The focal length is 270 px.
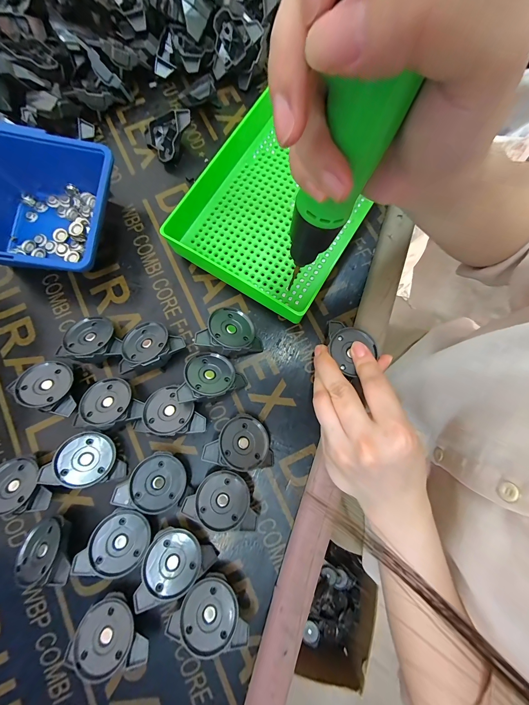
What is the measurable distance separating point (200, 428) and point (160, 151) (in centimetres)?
29.4

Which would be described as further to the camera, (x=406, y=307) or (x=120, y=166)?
(x=406, y=307)

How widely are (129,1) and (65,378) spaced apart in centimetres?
39.5

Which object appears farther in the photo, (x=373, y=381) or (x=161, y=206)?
(x=161, y=206)

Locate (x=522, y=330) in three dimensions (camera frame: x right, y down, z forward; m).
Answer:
(0.200, -0.017, 0.206)

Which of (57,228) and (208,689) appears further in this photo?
(57,228)

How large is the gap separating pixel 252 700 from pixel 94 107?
1.851ft

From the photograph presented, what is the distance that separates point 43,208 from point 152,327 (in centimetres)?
18.6

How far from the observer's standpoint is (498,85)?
81 mm

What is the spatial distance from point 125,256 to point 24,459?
20.5 cm

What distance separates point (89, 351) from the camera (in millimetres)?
229

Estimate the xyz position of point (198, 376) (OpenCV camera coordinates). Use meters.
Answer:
(-0.056, 0.021, 0.228)

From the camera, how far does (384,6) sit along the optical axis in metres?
0.069

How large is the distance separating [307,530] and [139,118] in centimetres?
45.4

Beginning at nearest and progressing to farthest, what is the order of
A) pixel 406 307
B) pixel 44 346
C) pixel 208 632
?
pixel 208 632 < pixel 44 346 < pixel 406 307

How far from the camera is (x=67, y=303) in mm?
264

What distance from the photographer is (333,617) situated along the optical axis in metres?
0.653

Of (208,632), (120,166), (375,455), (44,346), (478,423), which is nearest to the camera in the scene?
(375,455)

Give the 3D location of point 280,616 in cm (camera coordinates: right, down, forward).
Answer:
(1.2, 20.7, 20.9)

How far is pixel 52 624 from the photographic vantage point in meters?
0.215

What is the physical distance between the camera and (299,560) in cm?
21.4

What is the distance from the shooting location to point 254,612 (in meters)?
0.215

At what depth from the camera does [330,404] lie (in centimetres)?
20.2
